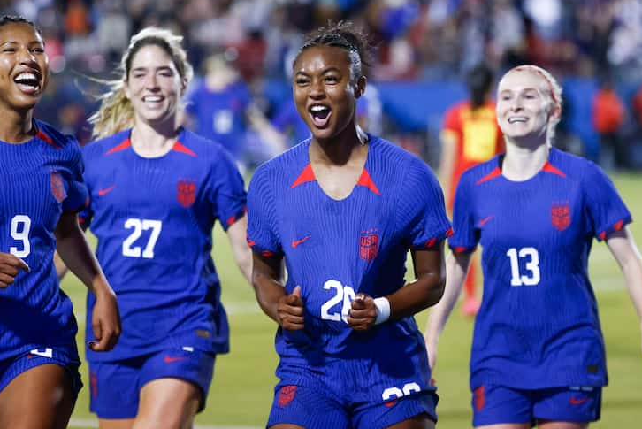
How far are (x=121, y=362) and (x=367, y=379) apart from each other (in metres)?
3.32

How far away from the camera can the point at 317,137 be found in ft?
34.8

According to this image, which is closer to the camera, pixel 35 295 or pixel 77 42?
pixel 35 295

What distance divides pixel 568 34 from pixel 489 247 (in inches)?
1945

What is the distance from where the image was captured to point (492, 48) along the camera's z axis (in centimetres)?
5934

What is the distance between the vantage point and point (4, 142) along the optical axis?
1134cm

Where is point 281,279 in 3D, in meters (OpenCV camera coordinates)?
(-0.16, 0.26, 11.10)

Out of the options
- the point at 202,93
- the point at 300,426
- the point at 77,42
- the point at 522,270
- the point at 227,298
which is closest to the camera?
the point at 300,426

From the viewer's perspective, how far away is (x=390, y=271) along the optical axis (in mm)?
10672

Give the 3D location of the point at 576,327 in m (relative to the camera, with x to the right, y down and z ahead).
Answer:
(1.13, 0.50, 12.43)

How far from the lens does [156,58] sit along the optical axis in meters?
14.4

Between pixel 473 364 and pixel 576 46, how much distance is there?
48967mm

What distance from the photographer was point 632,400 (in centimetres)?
2024

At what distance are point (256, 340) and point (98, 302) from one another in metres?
13.4

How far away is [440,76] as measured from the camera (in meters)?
58.1

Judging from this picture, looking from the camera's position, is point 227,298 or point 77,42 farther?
point 77,42

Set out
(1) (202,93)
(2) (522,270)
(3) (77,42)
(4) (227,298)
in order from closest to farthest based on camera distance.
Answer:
1. (2) (522,270)
2. (4) (227,298)
3. (1) (202,93)
4. (3) (77,42)

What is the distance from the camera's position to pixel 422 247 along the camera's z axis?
35.0ft

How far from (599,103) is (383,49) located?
5337 mm

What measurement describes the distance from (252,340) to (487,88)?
3.20 m

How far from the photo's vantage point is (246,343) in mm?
25011

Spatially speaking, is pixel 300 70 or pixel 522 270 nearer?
pixel 300 70

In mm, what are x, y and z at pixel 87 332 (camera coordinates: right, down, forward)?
(-1139, 573, 13635)
